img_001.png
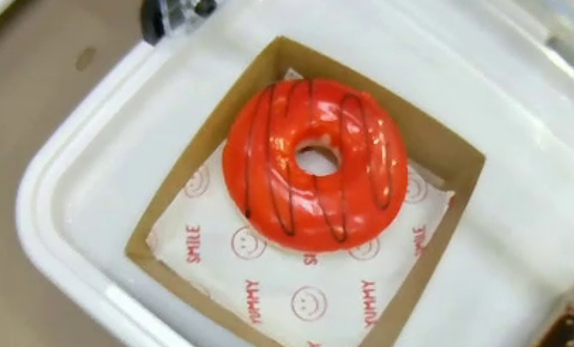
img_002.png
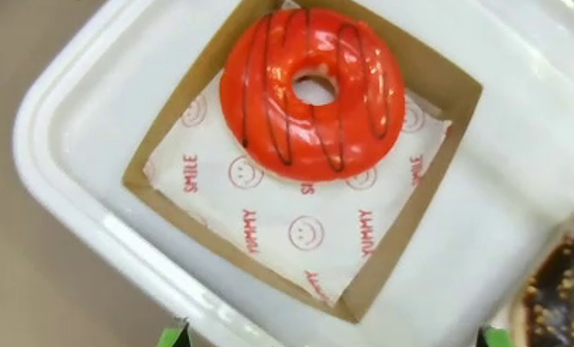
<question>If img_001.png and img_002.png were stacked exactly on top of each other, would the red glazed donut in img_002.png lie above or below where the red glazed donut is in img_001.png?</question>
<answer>above</answer>
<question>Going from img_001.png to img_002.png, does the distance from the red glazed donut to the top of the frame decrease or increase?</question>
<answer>decrease</answer>
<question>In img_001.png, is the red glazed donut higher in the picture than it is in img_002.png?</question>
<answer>no</answer>
